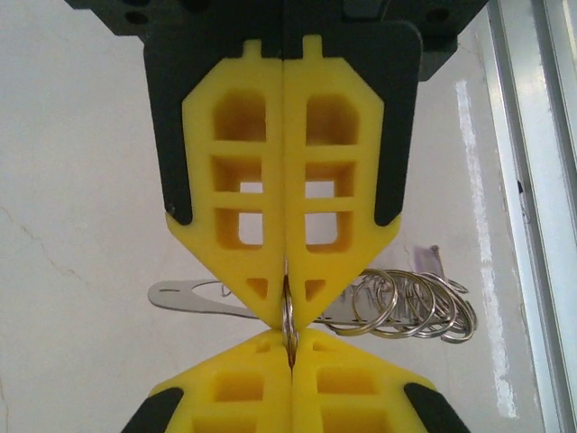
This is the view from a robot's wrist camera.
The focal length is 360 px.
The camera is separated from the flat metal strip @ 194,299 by 279 millimetres.
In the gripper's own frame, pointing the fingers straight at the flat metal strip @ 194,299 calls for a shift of 77 millimetres to the left and 108 millimetres down.
